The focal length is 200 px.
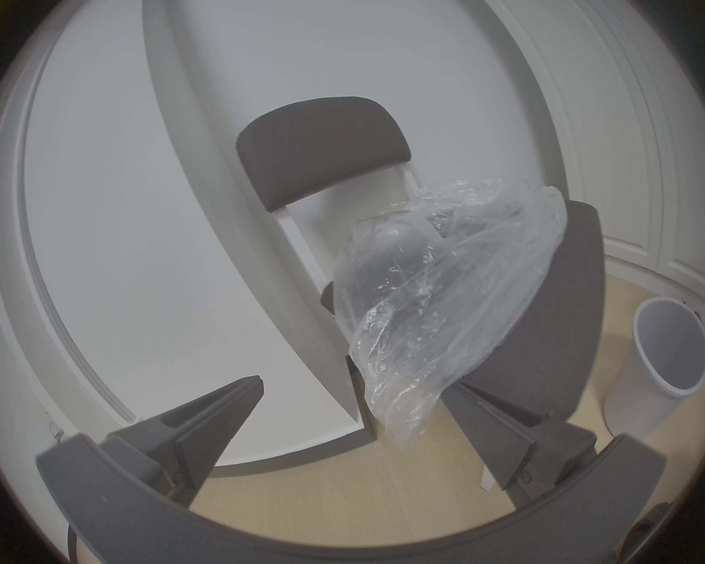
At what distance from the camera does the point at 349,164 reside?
0.362 meters

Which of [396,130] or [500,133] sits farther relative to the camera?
[500,133]

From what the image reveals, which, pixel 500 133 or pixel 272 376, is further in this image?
pixel 500 133

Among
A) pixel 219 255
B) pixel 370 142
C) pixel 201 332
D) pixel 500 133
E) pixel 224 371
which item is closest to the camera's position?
pixel 219 255

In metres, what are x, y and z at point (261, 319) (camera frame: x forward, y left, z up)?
(0.299, 0.147, -0.061)

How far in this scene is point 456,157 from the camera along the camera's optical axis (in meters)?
0.566

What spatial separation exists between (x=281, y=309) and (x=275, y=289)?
53 mm

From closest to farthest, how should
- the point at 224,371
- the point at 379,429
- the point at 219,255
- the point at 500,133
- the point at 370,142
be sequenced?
the point at 219,255 < the point at 224,371 < the point at 370,142 < the point at 379,429 < the point at 500,133

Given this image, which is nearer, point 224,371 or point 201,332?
point 201,332

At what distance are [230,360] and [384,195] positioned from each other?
574 millimetres

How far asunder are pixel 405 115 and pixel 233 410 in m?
0.747

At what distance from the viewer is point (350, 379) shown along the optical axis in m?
0.588

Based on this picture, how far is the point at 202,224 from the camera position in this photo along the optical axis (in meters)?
0.237

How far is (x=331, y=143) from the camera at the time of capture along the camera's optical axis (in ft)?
1.122

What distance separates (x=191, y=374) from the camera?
300 millimetres

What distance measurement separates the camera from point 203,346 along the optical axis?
11.42 inches

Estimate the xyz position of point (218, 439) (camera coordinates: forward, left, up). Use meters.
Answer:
(0.052, 0.050, -0.060)

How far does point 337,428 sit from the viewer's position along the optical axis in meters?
0.420

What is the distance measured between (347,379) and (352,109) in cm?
71.7

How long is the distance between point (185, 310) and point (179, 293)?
0.031 m

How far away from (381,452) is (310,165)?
68.8 cm

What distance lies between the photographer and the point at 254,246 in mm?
390

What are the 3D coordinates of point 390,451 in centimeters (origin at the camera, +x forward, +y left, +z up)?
(40.8, -10.1, -43.9)
